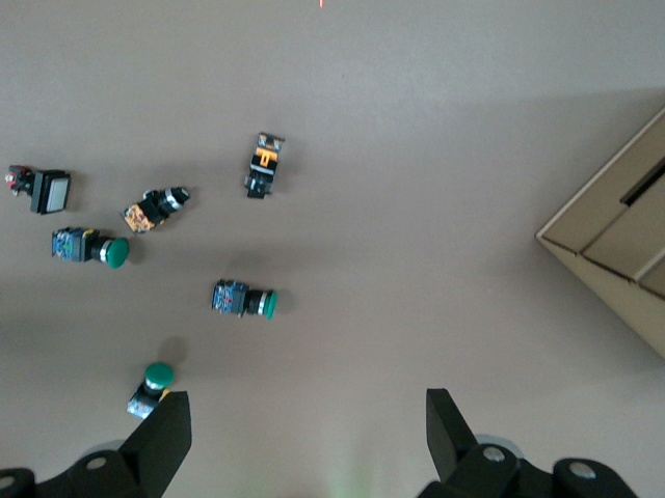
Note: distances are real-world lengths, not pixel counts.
The point at (118, 369) and the point at (490, 119) sit about 595 mm from each other.
From the lens, the point at (358, 199) is about 502 mm away.
The point at (602, 378) sits deeper in the scene than the point at (490, 119), by 116 mm.
Of the pair the point at (105, 169) and the point at (118, 369), the one farther out is the point at (118, 369).
The range from the camera to the point at (406, 73) is 459 mm.
The depth of the point at (110, 81) is 452 mm.
Measured in 3D, the distance from the point at (105, 169) to the point at (602, 378) is 742 mm.
